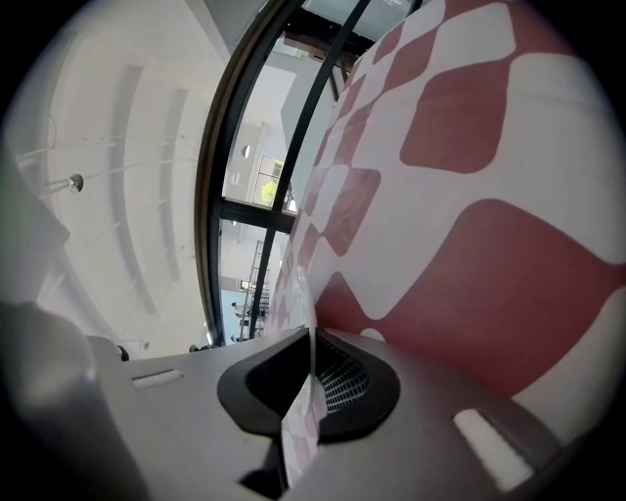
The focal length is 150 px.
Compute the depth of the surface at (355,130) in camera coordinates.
~5.8 in.
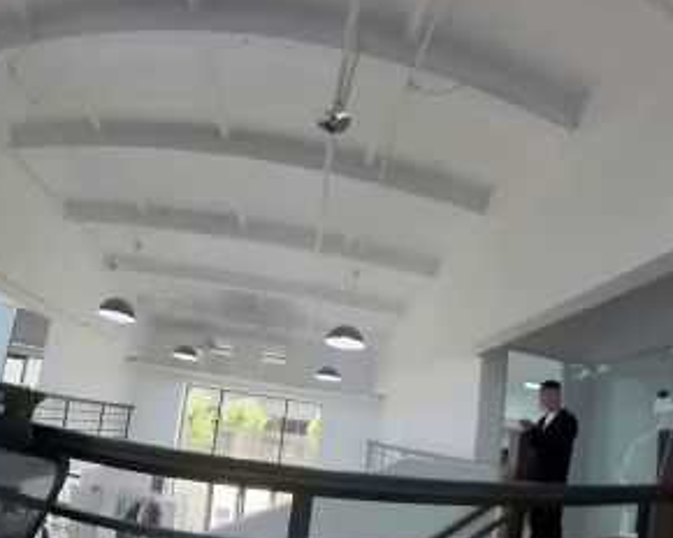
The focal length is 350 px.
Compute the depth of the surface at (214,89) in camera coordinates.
~119.3 in.
